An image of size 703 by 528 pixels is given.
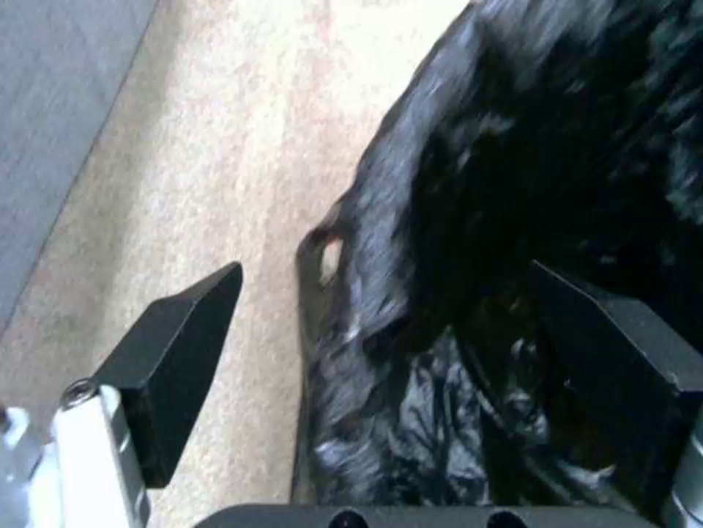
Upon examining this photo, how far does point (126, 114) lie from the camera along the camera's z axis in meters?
0.42

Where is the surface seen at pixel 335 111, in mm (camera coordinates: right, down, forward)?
(-22, -144, 437)

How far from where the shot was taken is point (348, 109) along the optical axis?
1.438 feet

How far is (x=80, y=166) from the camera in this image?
1.261 ft

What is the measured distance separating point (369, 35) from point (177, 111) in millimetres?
253

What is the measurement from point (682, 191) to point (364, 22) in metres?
0.41

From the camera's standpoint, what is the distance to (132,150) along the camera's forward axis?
404mm

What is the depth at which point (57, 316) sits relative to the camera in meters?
0.34

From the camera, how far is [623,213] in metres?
0.20

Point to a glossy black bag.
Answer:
(512, 221)

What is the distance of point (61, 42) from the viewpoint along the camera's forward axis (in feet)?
1.07

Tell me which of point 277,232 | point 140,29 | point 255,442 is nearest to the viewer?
point 255,442

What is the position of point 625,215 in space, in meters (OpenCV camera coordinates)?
(0.149, -0.022, 0.195)

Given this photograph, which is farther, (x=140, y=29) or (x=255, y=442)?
(x=140, y=29)

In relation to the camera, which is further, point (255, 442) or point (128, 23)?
point (128, 23)

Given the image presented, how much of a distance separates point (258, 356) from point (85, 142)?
260 millimetres

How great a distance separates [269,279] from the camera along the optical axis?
1.217 ft

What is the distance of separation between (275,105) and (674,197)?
38.3 centimetres
